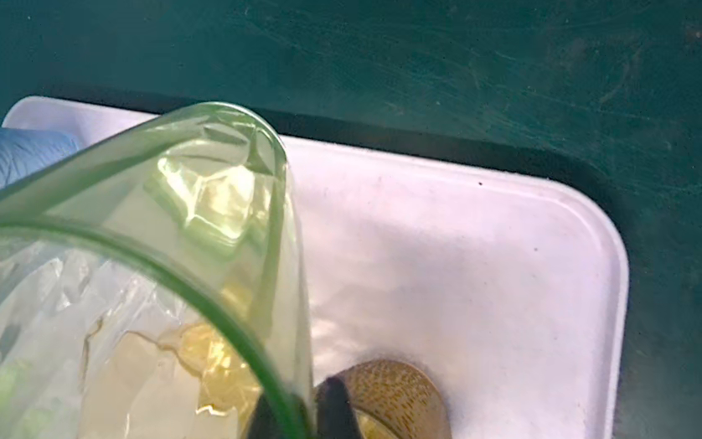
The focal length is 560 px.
Looking at point column 667, row 212 and point column 366, row 243, the camera sits closer to point column 667, row 212.
The scene depth at point column 451, row 5 is 27.3 centimeters.
The estimated distance from point column 630, row 351 to point column 530, row 362 is 4.0 centimeters.
